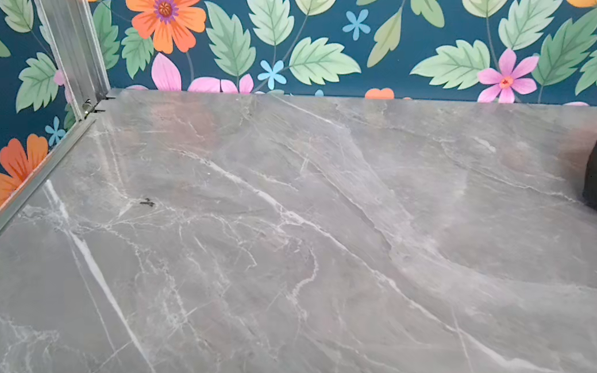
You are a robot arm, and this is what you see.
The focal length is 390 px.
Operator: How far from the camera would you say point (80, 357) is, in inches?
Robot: 7.5 in
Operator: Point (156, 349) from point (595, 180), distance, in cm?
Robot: 30.9 cm
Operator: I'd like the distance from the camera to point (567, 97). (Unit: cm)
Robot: 45.2 cm
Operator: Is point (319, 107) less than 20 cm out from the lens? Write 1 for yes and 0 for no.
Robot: 0
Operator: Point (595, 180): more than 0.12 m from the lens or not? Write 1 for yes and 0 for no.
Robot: 1
